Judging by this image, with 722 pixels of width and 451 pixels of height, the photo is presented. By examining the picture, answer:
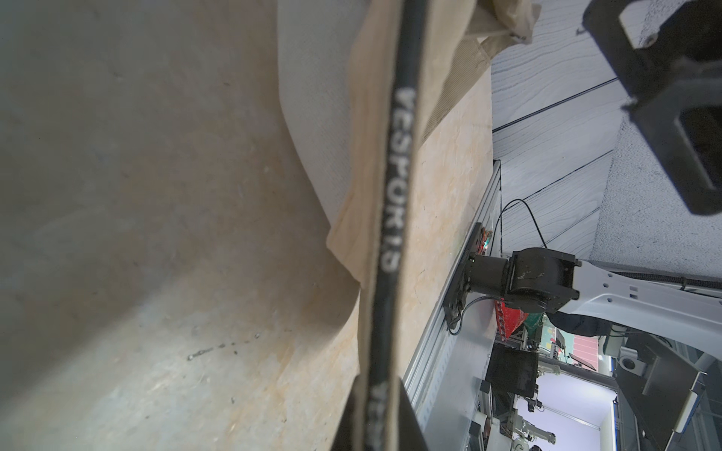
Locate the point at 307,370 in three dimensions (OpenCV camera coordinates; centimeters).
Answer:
(-4.2, 8.4, 17.1)

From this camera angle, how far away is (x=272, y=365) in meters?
0.147

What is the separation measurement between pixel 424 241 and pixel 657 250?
2.283 ft

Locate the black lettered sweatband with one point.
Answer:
[391, 188]

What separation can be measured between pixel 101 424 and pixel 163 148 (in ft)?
0.313

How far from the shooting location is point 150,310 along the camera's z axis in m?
0.097

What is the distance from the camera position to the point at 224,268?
11.8 centimetres

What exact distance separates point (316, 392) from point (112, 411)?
0.371ft

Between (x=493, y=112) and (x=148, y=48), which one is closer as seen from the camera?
(x=148, y=48)

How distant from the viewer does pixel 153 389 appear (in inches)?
3.98

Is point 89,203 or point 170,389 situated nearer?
point 89,203

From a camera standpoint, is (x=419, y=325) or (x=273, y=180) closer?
(x=273, y=180)

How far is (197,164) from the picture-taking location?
10.3 cm

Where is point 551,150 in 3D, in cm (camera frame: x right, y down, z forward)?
(39.5, -18.0, 54.9)

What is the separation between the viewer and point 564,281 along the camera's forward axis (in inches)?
13.76

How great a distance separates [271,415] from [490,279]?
36.5 cm

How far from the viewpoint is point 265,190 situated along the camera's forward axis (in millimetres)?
129

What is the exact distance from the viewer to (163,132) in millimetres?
93
